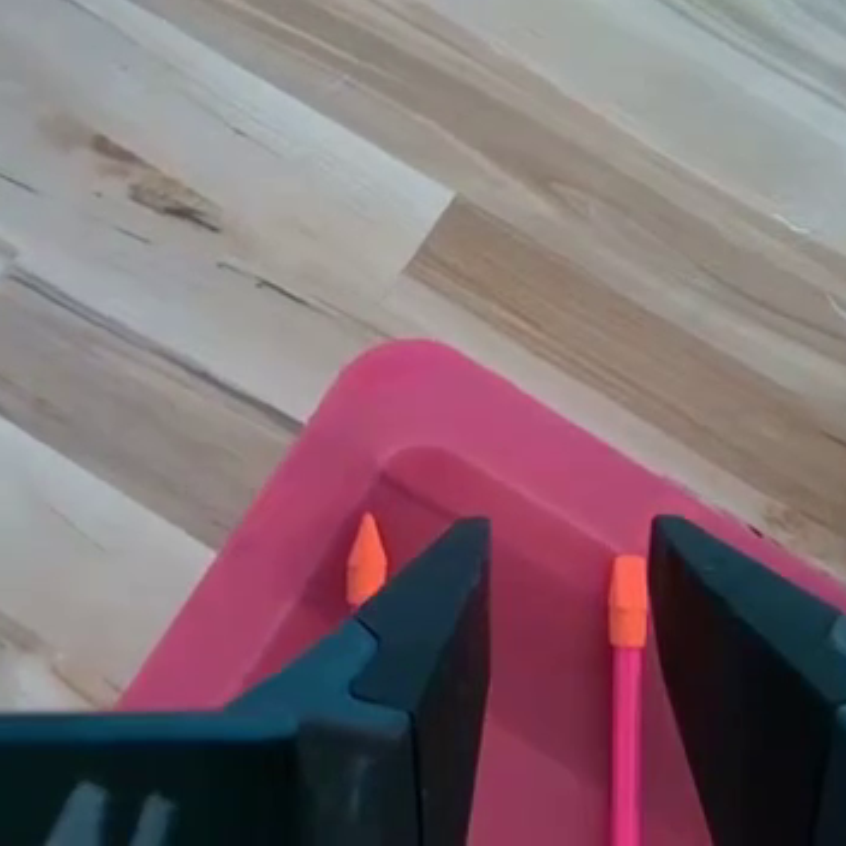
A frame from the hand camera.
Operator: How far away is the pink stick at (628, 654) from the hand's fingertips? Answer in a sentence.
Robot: The pink stick at (628, 654) sits 12.8 cm from the gripper's fingertips.
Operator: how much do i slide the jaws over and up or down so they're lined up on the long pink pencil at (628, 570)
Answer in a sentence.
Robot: To line the gripper up with the long pink pencil at (628, 570), it should move 2.4 cm to the right and 6.7 cm down.
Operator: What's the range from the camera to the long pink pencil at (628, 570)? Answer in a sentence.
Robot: In this image, the depth of the long pink pencil at (628, 570) is roughly 22.7 cm.
